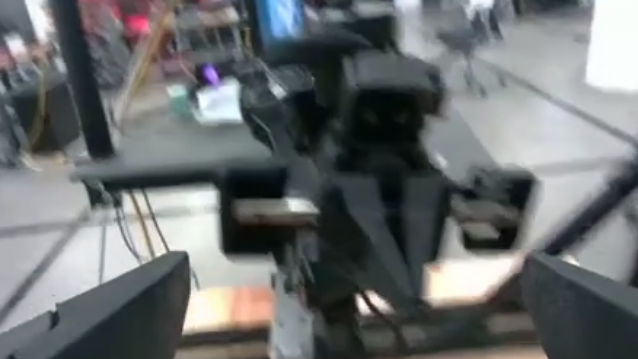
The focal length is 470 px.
What's the distance from my viewpoint to the spot at (x=379, y=202)? Answer: It's roughly 0.26 m from the lens.
What's the distance to the spot at (x=493, y=79) from the camera position? Answer: Looks like 4.28 m.
What's the camera depth reading for the spot at (x=191, y=330)? Answer: Around 0.65 m.
Taking depth into account, what's the distance between the spot at (x=481, y=221) and the spot at (x=191, y=330)? Answer: About 0.49 m apart.
which is nearer, the spot at (x=29, y=259) or the spot at (x=2, y=101) Answer: It looks like the spot at (x=29, y=259) is nearer.
